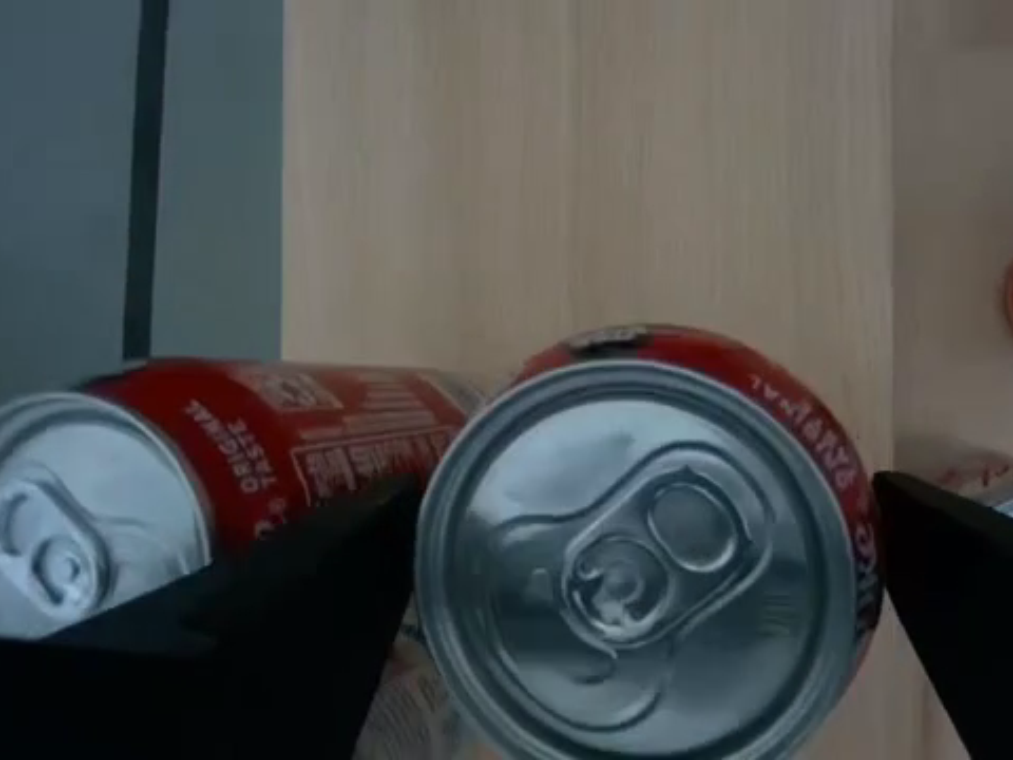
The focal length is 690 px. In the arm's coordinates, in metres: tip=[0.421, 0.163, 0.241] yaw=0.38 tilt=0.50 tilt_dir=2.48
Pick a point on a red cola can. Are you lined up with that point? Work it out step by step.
Red cola can: at (638, 554)
Spot straight below the gripper: (654, 504)
Offset right in the picture ~ 0.004 m
Offset up in the picture ~ -0.004 m
Picture right, in the arm's axes = (cos(yaw), sin(yaw)) = (cos(0.38), sin(0.38)) = (0.929, 0.371)
Picture up, in the arm's axes = (-sin(yaw), cos(yaw)) = (-0.371, 0.929)
Move = offset right * picture right + offset up * picture up = 0.004 * (0.929, 0.371) + (-0.004) * (-0.371, 0.929) = (0.005, -0.002) m
Target = tip + move = (0.421, 0.163) + (0.005, -0.002) = (0.426, 0.161) m
Distance to move = sqrt(0.005**2 + (-0.002)**2) = 0.005 m
Lined up (within 0.02 m)? 0.005 < 0.02, so yes
